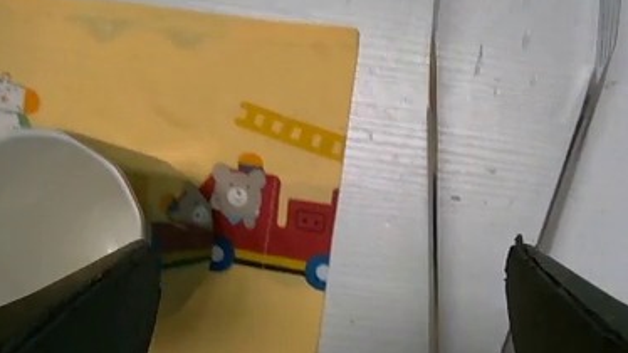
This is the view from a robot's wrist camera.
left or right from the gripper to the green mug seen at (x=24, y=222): left
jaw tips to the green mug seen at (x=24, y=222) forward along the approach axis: 5.1cm
